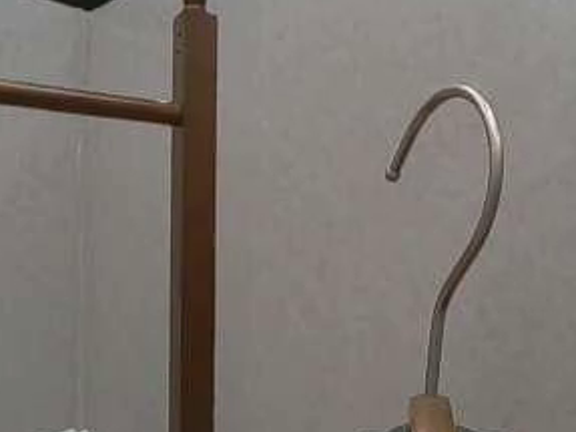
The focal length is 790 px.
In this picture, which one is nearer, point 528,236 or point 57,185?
point 528,236

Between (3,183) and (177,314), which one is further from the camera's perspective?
(3,183)

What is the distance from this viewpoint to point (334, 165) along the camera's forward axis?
5.800ft

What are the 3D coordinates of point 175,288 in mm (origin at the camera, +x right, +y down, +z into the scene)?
(-112, 75, 824)

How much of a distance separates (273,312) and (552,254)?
756mm

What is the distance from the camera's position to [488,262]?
1422 millimetres

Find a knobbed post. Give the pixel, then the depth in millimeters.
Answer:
[195, 228], 817 millimeters

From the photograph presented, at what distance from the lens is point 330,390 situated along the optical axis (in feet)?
5.596

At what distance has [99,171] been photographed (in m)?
2.581

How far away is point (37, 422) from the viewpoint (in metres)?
2.388

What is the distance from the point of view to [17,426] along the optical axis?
2.344m

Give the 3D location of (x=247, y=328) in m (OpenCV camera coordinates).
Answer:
(-0.094, 0.277, 1.945)

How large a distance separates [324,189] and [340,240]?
129 millimetres

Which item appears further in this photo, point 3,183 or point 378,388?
point 3,183

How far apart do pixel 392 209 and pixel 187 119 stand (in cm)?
86.5

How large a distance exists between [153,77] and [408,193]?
3.558 feet

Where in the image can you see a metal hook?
(494,173)

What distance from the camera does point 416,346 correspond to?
5.037ft

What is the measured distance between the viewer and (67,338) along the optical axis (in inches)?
97.73
